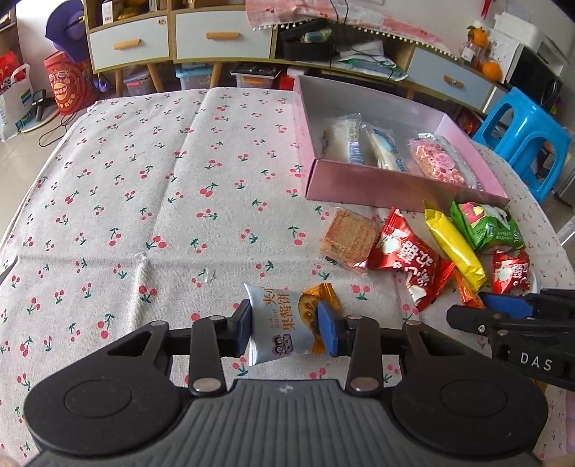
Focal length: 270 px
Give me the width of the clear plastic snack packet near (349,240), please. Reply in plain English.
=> The clear plastic snack packet near (349,240): about 1.4in.
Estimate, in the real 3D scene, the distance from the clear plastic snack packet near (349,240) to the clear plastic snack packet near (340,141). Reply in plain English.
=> Straight line: 4.5in.
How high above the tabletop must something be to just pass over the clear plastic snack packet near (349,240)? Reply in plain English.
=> Its top is 0.8in up.
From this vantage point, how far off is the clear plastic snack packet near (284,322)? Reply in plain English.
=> About 5.4in from the camera.
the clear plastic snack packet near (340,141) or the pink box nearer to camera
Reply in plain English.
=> The clear plastic snack packet is the nearer one.
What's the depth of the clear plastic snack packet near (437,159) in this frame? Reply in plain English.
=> About 10.5in from the camera.
